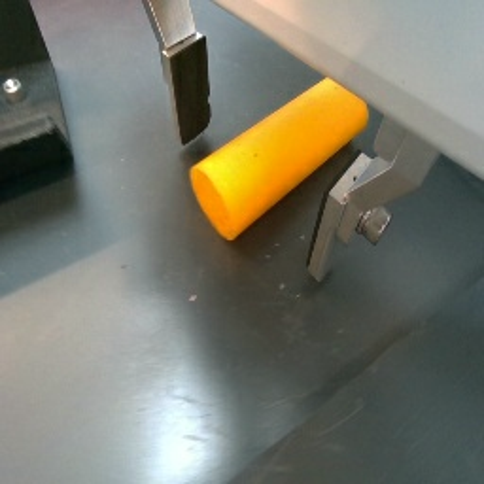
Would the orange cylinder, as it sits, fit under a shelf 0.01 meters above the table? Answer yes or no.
No.
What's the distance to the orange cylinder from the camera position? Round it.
About 0.13 meters.
